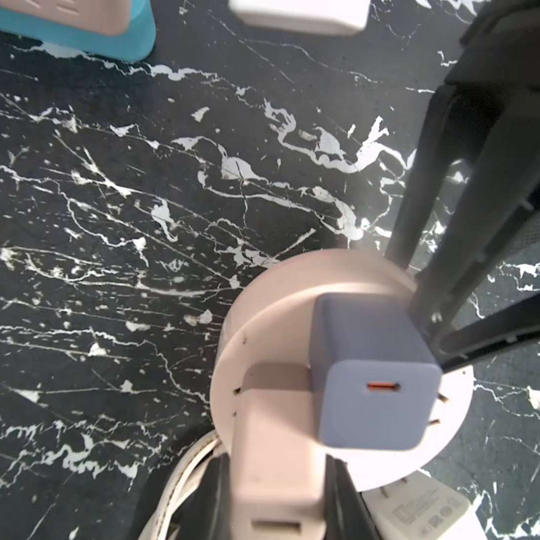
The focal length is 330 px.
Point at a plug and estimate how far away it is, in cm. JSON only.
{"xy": [375, 368], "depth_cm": 8.0}
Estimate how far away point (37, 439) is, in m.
0.145
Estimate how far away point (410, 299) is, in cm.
10.8
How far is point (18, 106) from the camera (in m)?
0.160
